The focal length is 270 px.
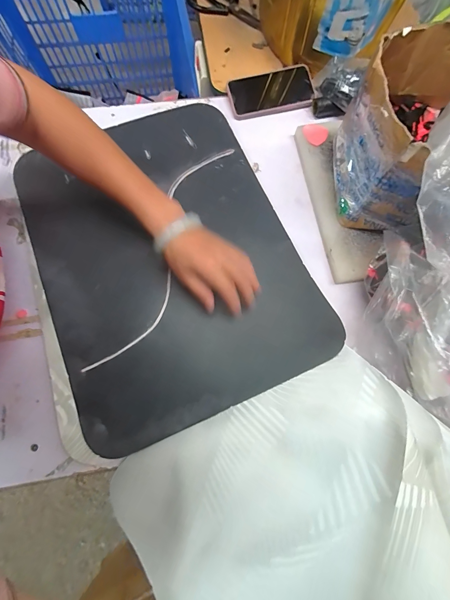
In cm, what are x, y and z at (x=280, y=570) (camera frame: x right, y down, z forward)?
(5.9, 29.1, 28.7)

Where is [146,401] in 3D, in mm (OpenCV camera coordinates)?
(-103, 134, 352)

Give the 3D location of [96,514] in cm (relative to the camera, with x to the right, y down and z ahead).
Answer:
(-45.3, 75.5, 94.1)

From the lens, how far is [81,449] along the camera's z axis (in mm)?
344

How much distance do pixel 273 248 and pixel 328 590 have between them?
0.419m

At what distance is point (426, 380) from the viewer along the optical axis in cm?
32.3

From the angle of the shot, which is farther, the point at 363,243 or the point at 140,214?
the point at 363,243

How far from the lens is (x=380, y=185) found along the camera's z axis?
1.140 ft

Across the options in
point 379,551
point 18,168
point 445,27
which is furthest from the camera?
point 18,168

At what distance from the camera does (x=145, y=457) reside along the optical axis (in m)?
0.329

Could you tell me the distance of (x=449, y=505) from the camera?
277mm

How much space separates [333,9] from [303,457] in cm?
66.4

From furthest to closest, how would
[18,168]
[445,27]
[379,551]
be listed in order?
1. [18,168]
2. [445,27]
3. [379,551]

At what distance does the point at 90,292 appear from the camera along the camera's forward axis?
0.395 meters

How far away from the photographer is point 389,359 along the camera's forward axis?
34.7 cm

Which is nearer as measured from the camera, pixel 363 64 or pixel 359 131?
pixel 359 131

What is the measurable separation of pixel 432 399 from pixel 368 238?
0.805ft

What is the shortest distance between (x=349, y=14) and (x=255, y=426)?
25.16 inches

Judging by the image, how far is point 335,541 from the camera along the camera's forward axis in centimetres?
29.1

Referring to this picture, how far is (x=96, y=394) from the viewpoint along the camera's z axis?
359mm

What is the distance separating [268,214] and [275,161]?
111 millimetres

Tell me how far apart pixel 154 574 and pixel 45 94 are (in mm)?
561
